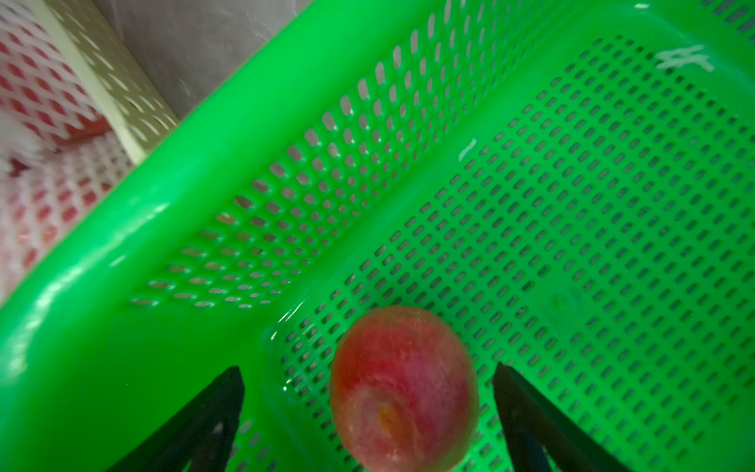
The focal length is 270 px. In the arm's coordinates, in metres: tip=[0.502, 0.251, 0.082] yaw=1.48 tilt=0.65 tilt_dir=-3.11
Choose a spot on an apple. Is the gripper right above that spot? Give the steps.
Apple: pixel (402, 388)
Spot straight below the gripper: (371, 378)
Error right in the picture ≈ 0.011 m
Error up in the picture ≈ -0.003 m
Picture right, in the arm's axes = (cos(yaw), sin(yaw)) = (cos(1.48), sin(1.48)) = (0.091, 0.996)
Picture up, in the arm's axes = (-sin(yaw), cos(yaw)) = (-0.996, 0.091)
Move = error right × picture right + error up × picture up = 0.011 × (0.091, 0.996) + (-0.003) × (-0.996, 0.091) = (0.004, 0.011) m
Goal = tip + move = (0.502, 0.251) + (0.004, 0.011) = (0.506, 0.262) m
Length of the move = √(0.004² + 0.011²) = 0.012 m
Lined up (within 0.02 m)? 0.012 < 0.02, so yes
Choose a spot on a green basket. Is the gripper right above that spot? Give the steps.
Green basket: pixel (203, 163)
Spot straight below the gripper: (371, 378)
Error right in the picture ≈ -0.045 m
Error up in the picture ≈ 0.063 m
Picture right, in the arm's axes = (cos(yaw), sin(yaw)) = (cos(1.48), sin(1.48)) = (0.091, 0.996)
Picture up, in the arm's axes = (-sin(yaw), cos(yaw)) = (-0.996, 0.091)
Move = error right × picture right + error up × picture up = -0.045 × (0.091, 0.996) + 0.063 × (-0.996, 0.091) = (-0.067, -0.039) m
Goal = tip + move = (0.502, 0.251) + (-0.067, -0.039) = (0.435, 0.212) m
Length of the move = √((-0.067)² + (-0.039)²) = 0.078 m
Lined up (within 0.02 m)? 0.078 ≥ 0.02, so no
